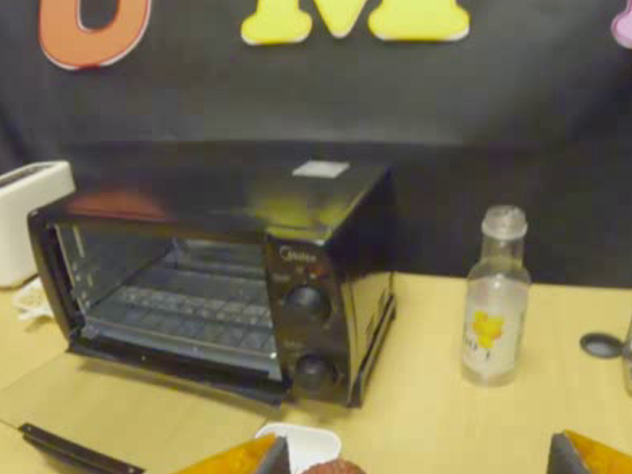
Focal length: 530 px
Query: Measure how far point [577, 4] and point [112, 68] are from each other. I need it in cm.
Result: Approx. 79.2 cm.
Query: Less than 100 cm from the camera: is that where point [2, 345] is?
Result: Yes.
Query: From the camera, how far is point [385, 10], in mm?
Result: Approx. 703 mm.
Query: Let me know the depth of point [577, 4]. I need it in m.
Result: Approx. 0.602 m.
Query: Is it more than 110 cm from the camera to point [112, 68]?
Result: No.
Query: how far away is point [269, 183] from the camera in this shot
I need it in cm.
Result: Approx. 55.3 cm.
